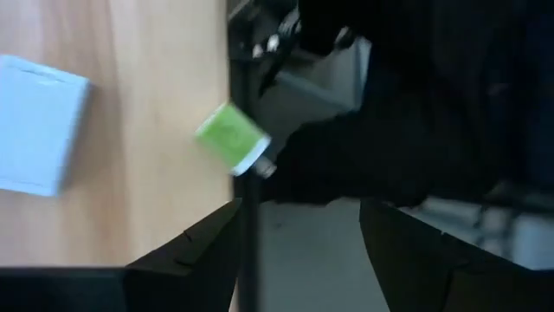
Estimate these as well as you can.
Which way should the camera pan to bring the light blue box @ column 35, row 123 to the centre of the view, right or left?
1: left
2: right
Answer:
1: left
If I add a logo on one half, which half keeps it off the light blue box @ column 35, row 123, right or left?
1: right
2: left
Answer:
1: right
